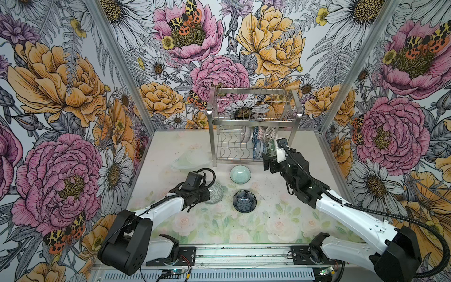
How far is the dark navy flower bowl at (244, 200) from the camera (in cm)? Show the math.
Physical size ≈ 11.3 cm
Edges: (236, 192), (253, 209)
Size in the image = sqrt((253 - 236)^2 + (209 - 192)^2) = 24 px
Focal length ≈ 180 px
Depth = focal length * physical size / size in the image = 180 * 11.3 / 24 = 84.8 cm
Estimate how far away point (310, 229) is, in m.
0.835
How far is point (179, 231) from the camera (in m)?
0.813
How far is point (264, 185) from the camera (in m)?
0.976
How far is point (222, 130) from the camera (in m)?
1.172
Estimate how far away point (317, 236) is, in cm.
70.0
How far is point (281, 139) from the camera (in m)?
0.668
